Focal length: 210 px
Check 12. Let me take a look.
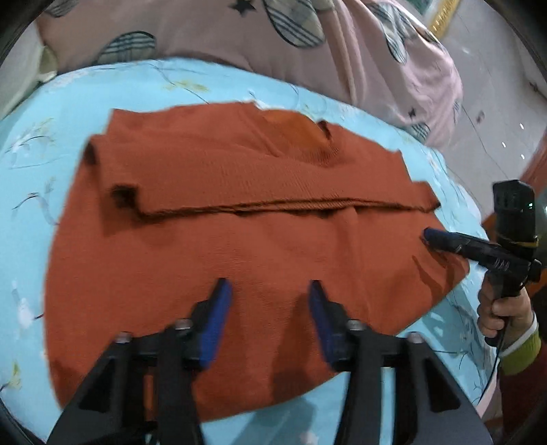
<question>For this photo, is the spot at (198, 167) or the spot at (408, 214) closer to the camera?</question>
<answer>the spot at (198, 167)</answer>
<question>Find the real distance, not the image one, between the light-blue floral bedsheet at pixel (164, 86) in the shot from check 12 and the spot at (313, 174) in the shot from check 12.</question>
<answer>about 24.7 cm</answer>
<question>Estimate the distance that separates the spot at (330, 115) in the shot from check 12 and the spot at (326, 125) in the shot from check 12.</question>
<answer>about 10.6 cm</answer>
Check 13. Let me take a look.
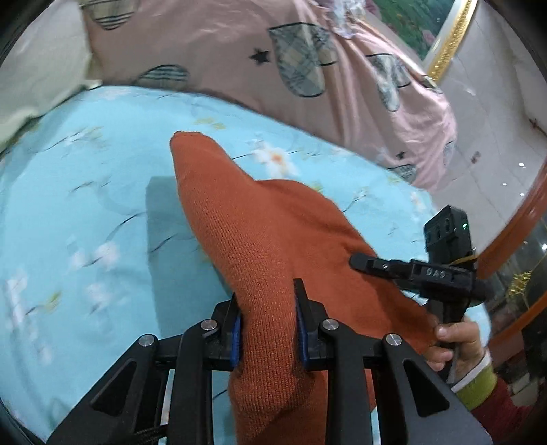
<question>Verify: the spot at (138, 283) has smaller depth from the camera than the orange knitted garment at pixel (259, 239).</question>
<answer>no</answer>
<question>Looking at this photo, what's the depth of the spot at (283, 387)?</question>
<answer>about 7.8 cm</answer>
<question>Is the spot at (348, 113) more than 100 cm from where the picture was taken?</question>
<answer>no</answer>
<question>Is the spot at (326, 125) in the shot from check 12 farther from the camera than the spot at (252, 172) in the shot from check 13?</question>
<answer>no</answer>
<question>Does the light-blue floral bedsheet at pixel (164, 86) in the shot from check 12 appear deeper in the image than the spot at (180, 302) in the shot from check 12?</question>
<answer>yes</answer>
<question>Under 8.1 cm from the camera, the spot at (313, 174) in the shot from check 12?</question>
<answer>no</answer>
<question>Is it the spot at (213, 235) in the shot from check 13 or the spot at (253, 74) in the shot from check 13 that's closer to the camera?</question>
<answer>the spot at (213, 235) in the shot from check 13</answer>
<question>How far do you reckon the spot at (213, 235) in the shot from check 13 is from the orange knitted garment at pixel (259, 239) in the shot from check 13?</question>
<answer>about 2.9 cm</answer>
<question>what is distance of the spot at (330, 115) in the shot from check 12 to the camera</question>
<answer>about 36.4 cm</answer>
